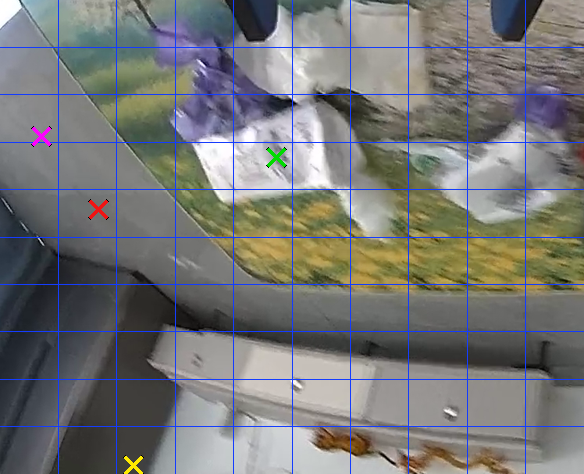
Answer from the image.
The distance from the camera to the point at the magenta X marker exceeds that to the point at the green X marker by 50.2 inches.
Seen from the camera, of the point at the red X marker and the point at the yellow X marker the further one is the point at the yellow X marker.
